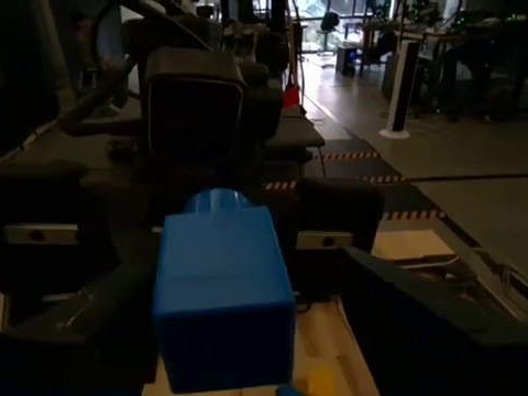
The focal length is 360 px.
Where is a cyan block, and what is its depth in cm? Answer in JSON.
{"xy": [223, 295], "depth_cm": 7.7}
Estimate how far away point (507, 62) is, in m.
4.09
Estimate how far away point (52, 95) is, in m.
3.72
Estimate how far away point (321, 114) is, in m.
4.38
